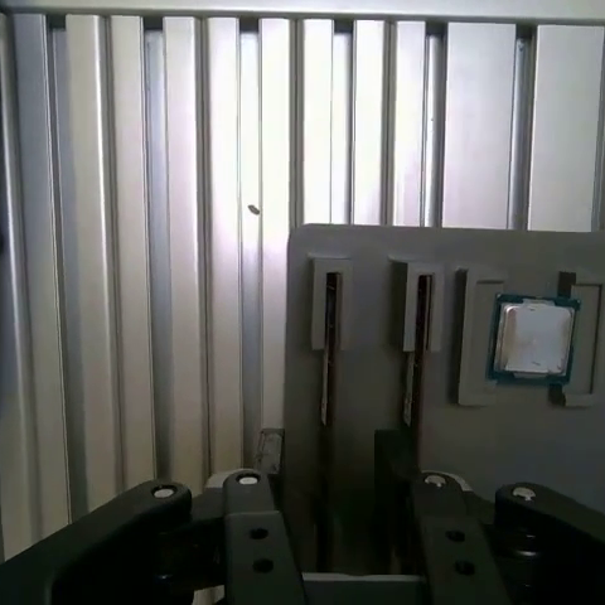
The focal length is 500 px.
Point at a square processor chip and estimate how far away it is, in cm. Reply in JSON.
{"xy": [533, 327], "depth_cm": 20.7}
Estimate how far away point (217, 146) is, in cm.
21.4
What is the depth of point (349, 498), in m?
0.224
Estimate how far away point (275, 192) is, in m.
0.217
